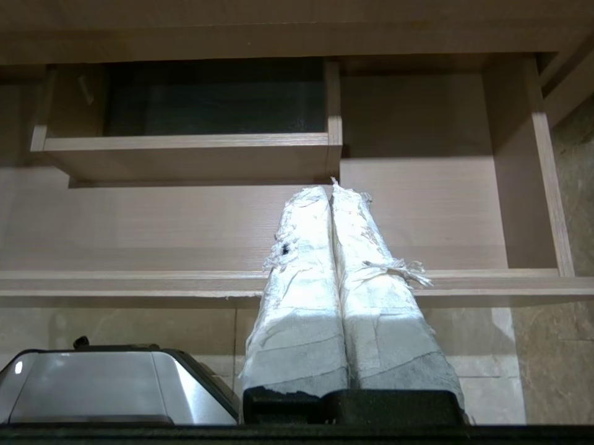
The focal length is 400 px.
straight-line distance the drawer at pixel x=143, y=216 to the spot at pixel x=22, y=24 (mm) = 290
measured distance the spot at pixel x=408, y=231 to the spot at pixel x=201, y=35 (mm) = 388
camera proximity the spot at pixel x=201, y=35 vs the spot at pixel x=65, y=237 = spot at pixel x=201, y=35
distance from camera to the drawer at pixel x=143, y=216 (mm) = 620
